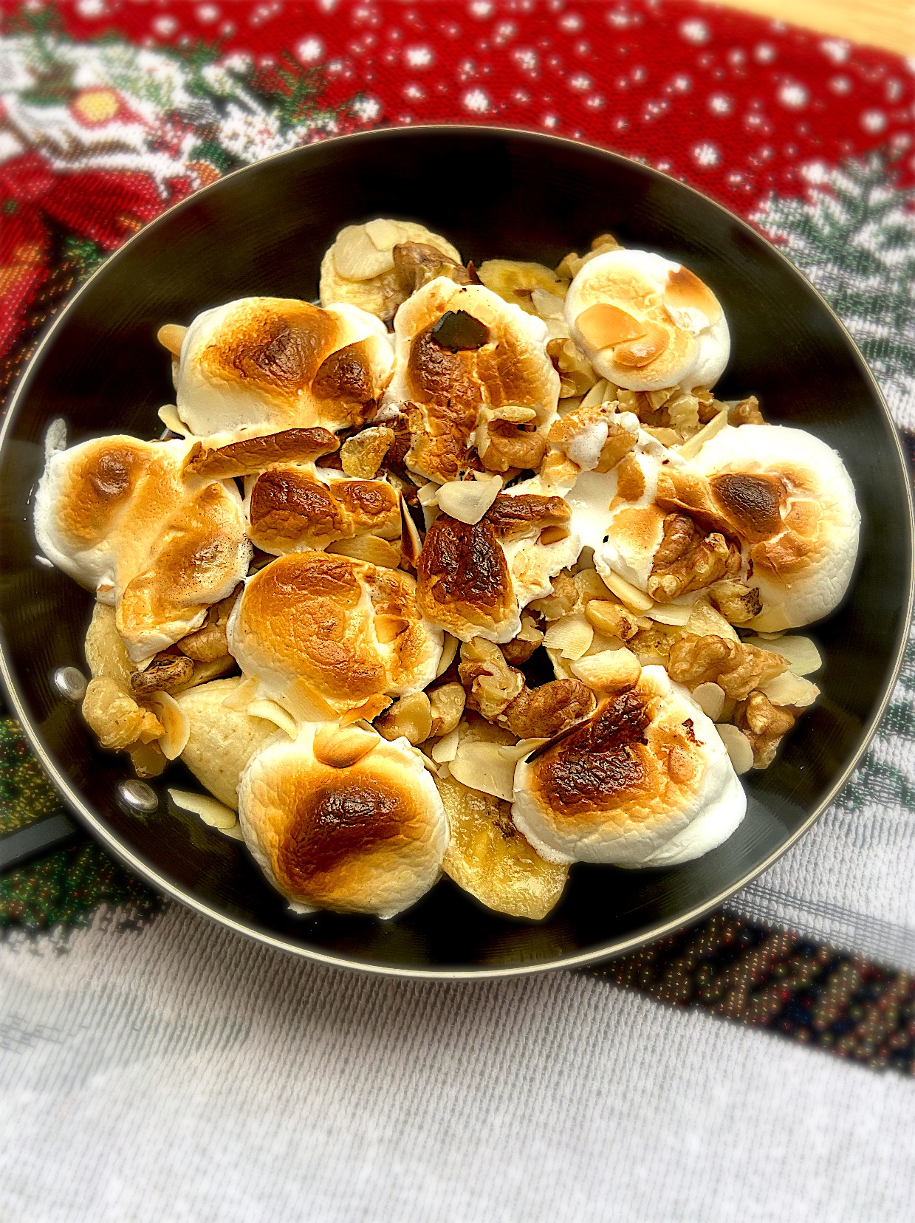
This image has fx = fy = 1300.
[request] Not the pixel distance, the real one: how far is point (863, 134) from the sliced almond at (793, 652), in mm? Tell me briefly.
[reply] Just about 142 millimetres.
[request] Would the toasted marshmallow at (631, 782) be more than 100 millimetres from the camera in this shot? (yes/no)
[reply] yes
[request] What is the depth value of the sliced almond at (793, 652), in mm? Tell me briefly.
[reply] 252 millimetres or so.
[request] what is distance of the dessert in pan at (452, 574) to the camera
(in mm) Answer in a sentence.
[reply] It's 230 millimetres away.
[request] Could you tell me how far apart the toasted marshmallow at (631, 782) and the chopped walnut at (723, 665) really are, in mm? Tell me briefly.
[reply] Straight line: 29 millimetres.
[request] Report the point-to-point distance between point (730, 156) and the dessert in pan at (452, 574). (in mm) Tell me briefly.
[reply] Straight line: 144 millimetres.
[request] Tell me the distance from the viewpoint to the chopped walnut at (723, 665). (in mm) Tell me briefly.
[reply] Roughly 235 millimetres.
